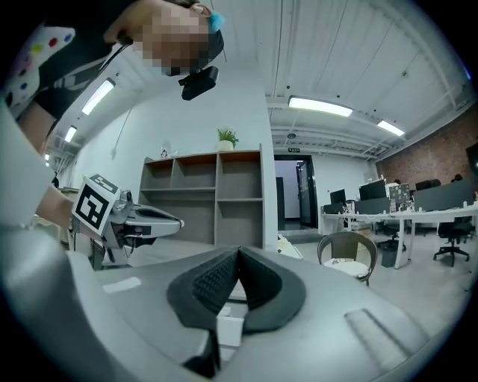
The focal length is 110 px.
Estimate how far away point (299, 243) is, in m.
2.673
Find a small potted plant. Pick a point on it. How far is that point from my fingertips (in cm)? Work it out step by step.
Where the fingertips would meet: at (231, 243), depth ≈ 10.7 cm
Small potted plant: at (228, 141), depth ≈ 66.4 cm
Forward = object depth − fingertip depth = 66.4 − 10.7 = 55.7 cm
Right of the fingertips ≈ -5.9 cm
Down from the fingertips ≈ -35.7 cm
Total distance = √(forward² + right² + down²) = √(55.7² + (-5.9)² + (-35.7)²) = 66.4 cm
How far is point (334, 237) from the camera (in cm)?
89.2
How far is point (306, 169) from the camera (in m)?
3.401
